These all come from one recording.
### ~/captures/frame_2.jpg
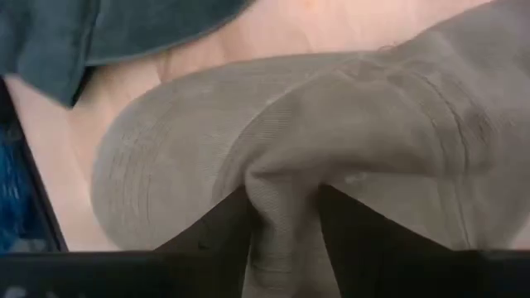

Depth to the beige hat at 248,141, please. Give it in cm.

11.9

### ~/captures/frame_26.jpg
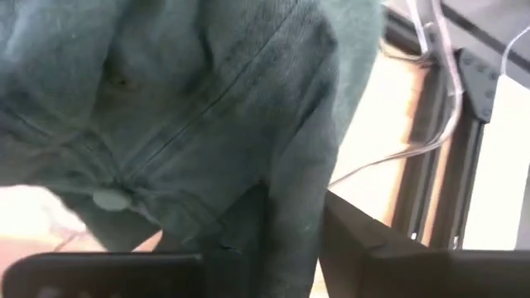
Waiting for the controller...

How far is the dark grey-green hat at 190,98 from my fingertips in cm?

5.4

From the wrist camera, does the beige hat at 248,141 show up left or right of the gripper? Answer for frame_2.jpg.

left

